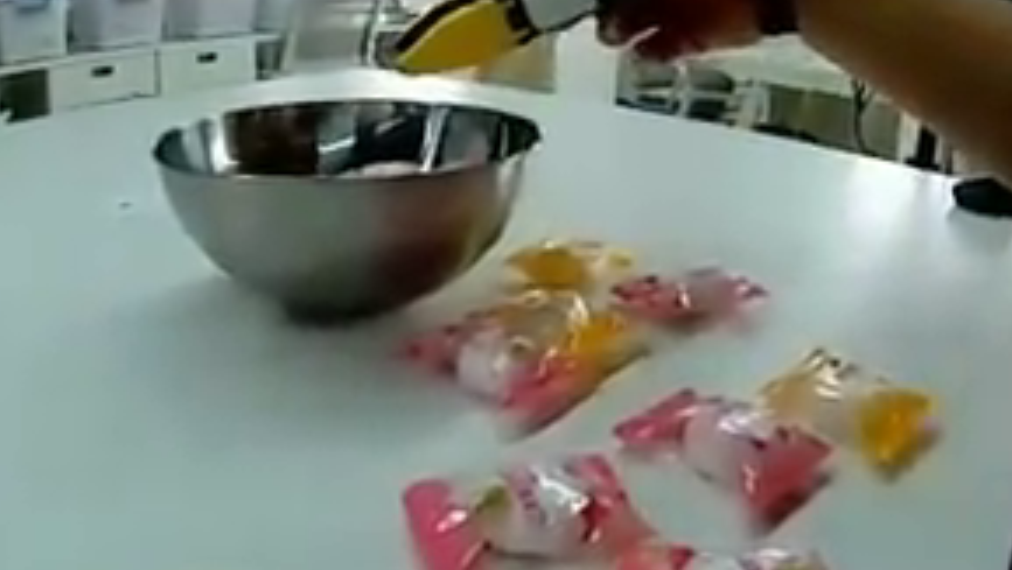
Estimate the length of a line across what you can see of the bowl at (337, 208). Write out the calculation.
Actual size ~ 15.3 cm
Edge pixels: (175, 215), (511, 202)
Apparent size = sqrt((511 - 175)**2 + (215 - 202)**2) = 336 px
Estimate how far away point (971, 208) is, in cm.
58.2
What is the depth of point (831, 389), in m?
0.270
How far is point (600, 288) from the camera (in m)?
0.403
